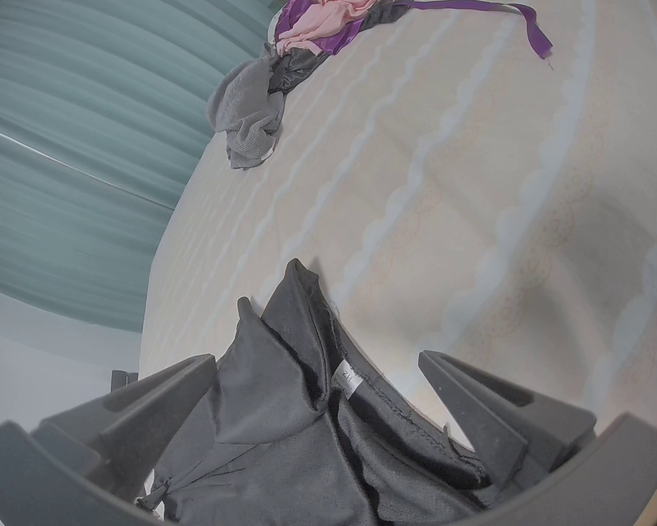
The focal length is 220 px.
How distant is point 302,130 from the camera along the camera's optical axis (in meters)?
0.28

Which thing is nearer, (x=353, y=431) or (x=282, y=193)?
(x=353, y=431)

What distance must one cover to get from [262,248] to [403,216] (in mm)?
169

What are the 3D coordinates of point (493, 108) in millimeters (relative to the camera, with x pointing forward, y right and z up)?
(111, 115, 102)

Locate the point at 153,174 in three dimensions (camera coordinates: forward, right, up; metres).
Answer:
(1.189, -1.199, 0.593)

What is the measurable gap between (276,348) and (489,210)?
0.17 m

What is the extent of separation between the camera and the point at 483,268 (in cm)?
10.4

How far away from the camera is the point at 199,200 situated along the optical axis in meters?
0.62

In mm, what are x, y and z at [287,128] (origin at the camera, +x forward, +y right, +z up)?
(315, -63, 214)

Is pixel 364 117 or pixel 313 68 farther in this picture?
pixel 313 68

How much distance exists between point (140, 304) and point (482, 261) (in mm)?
2598

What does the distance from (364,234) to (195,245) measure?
468mm

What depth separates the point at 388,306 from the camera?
13.6 centimetres

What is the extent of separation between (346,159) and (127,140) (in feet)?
5.39

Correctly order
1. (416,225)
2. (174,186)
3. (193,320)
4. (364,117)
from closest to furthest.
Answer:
(416,225)
(364,117)
(193,320)
(174,186)

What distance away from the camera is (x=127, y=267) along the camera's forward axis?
1.49 metres

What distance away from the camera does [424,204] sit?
136 millimetres

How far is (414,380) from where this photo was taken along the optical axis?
11.3cm

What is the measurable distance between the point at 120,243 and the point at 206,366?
2.06 meters

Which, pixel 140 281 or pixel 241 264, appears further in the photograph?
pixel 140 281

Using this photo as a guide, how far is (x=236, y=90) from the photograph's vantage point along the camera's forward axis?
304 millimetres

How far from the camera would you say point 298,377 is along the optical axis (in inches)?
5.63

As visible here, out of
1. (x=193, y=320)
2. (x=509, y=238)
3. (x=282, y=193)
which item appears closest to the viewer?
(x=509, y=238)
